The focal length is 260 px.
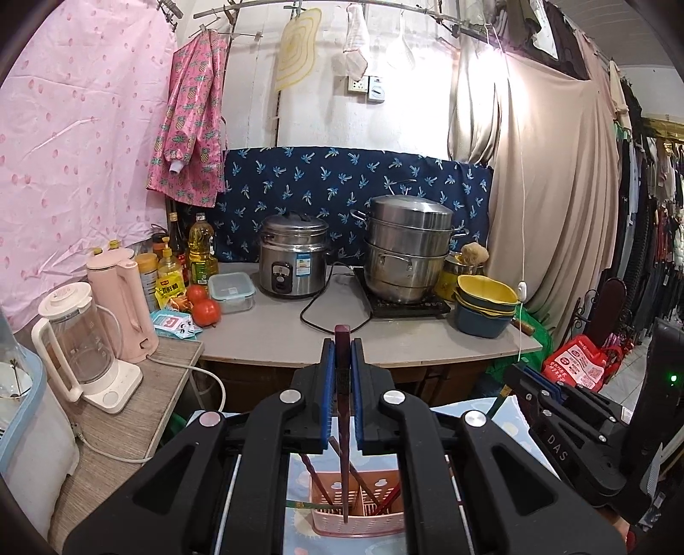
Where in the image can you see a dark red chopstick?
(343, 427)

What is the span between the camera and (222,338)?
652mm

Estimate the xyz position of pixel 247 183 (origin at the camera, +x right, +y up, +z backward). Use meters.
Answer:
(-0.394, 0.388, -0.993)

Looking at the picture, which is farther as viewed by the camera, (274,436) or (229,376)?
(229,376)

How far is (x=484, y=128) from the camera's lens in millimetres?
926

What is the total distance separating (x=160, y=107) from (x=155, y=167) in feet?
0.89

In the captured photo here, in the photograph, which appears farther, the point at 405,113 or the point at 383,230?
the point at 405,113

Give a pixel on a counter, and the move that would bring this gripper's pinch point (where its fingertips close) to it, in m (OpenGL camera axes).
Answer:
(406, 337), offset (0.189, -0.143, -0.612)

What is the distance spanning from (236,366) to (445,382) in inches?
28.70

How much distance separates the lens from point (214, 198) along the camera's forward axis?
90.9 cm

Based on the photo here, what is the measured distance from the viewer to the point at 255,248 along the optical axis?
113.1 centimetres

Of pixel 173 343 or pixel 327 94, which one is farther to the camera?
pixel 327 94

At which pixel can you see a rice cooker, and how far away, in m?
(295, 265), 0.834 m

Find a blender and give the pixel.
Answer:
(81, 342)

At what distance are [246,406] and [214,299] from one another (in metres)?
0.41

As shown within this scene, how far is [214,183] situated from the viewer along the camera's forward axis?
899mm

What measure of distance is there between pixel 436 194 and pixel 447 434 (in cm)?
114.1

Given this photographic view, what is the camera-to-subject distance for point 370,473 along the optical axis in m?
0.26

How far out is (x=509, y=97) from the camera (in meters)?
0.76

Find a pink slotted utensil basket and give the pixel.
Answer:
(357, 512)

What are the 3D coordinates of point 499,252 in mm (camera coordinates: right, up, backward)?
(694, 110, -1014)

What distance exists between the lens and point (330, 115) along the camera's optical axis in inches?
39.69

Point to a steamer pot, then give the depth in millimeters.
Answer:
[408,248], 755 millimeters
